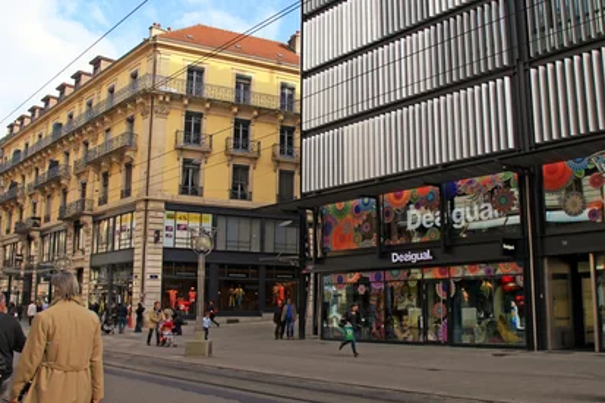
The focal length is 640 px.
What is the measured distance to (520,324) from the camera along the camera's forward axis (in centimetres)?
2017

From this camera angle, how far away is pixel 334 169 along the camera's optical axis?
2769cm

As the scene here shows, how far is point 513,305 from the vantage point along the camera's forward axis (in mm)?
20519

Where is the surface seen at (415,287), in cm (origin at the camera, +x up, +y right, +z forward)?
(-326, 425, 2391)

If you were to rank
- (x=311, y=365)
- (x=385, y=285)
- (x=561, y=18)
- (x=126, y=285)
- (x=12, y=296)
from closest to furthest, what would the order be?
(x=311, y=365)
(x=561, y=18)
(x=385, y=285)
(x=126, y=285)
(x=12, y=296)

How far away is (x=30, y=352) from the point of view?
4.65 metres

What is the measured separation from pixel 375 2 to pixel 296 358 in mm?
15403

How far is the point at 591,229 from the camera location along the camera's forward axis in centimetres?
1881

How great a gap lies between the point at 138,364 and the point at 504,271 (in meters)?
11.9

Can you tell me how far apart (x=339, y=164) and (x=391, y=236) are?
4221mm

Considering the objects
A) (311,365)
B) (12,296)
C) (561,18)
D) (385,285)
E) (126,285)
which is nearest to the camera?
(311,365)

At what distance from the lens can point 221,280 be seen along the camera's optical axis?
144 feet

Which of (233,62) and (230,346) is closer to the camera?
(230,346)

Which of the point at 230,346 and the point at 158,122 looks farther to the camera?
the point at 158,122

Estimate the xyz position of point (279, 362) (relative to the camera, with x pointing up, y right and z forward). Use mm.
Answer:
(-4524, -651, 17997)

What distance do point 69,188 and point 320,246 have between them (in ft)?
108

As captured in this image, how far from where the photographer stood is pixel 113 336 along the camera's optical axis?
3309cm

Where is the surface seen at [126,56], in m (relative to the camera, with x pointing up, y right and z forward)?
(10.24, -12.39, 45.66)

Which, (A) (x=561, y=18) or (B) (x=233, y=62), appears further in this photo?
(B) (x=233, y=62)

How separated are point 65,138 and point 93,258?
1254 centimetres

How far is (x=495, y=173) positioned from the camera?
2132 centimetres

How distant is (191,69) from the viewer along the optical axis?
44809mm

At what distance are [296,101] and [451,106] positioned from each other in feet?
86.6
